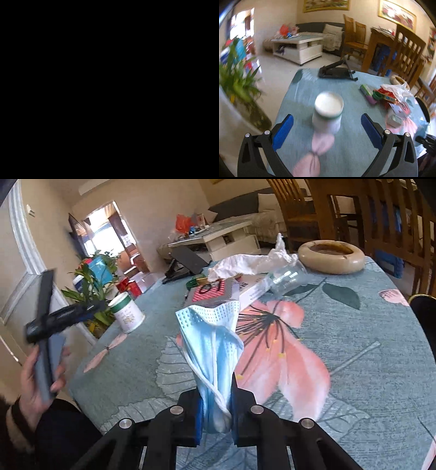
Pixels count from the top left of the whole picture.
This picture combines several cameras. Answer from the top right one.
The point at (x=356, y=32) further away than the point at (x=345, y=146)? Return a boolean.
true
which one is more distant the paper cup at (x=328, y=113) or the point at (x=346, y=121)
The point at (x=346, y=121) is the more distant one.
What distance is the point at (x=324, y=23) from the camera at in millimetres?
About 2016 mm.
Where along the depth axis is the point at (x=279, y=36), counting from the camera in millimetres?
Roughly 1290 mm from the viewpoint.
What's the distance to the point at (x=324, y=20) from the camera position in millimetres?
Depth: 2094 mm.
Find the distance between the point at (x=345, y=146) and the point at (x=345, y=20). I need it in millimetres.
Just about 1446 mm.
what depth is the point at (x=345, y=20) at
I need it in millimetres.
Approximately 932 mm.
